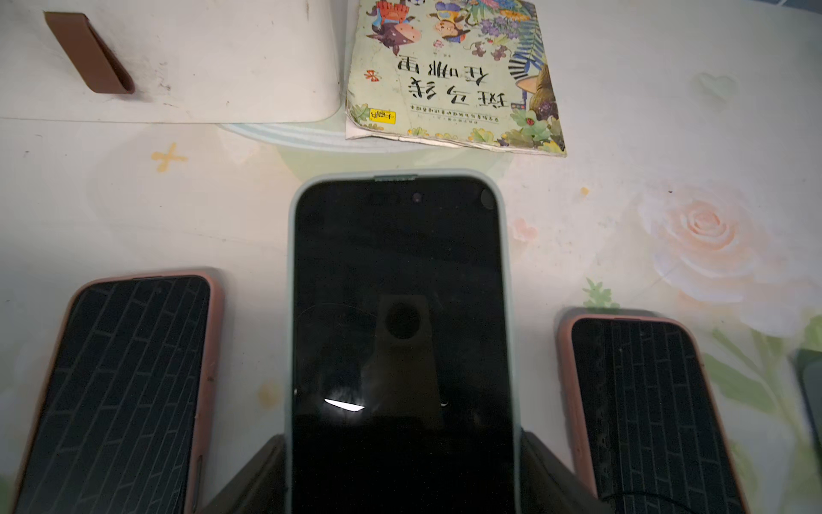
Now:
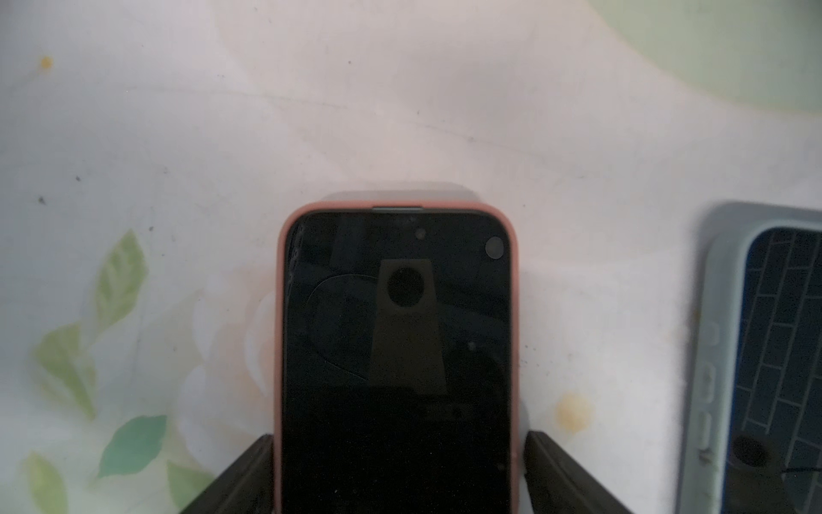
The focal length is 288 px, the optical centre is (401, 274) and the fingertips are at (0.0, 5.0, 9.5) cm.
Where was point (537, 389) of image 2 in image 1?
[243, 381]
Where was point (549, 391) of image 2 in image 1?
[253, 381]
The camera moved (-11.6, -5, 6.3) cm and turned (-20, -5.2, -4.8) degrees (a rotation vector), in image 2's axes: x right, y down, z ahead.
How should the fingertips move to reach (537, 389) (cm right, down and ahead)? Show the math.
Same point in image 1: (243, 381)
Lens distortion: small
Corrected for the turn = (243, 381) rotated by (20, 5.2, 4.8) degrees = (280, 263)
Parallax in x = 280 − 537 = -257 px
Pixels from centre = 280 − 401 = -121 px
Depth = (focal length × move right − pixels from centre × move ahead) / parallax = (288 × (-11.6) − (-121) × 6.3) / (-257) = (-3340.8 − (-762.3)) / (-257) = -2578.5 / (-257) = 10.0 cm
Right of the camera ≈ 4.7 cm
Down from the camera ≈ 3.7 cm
Offset = (right, down, depth) − fingertips = (4.7, 3.7, 10.0) − (0.0, 5.0, 9.5) = (4.7, -1.3, 0.5) cm
Between the fingers? maybe
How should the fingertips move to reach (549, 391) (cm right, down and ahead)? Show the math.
Same point in image 1: (253, 381)
Lens distortion: small
Corrected for the turn = (253, 381) rotated by (20, 5.2, 4.8) degrees = (288, 264)
Parallax in x = 288 − 549 = -261 px
Pixels from centre = 288 − 401 = -113 px
Depth = (focal length × move right − pixels from centre × move ahead) / parallax = (288 × (-11.6) − (-113) × 6.3) / (-261) = (-3340.8 − (-711.9)) / (-261) = -2628.9 / (-261) = 10.1 cm
Right of the camera ≈ 5.2 cm
Down from the camera ≈ 3.8 cm
Offset = (right, down, depth) − fingertips = (5.2, 3.8, 10.1) − (0.0, 5.0, 9.5) = (5.2, -1.2, 0.6) cm
Between the fingers? no
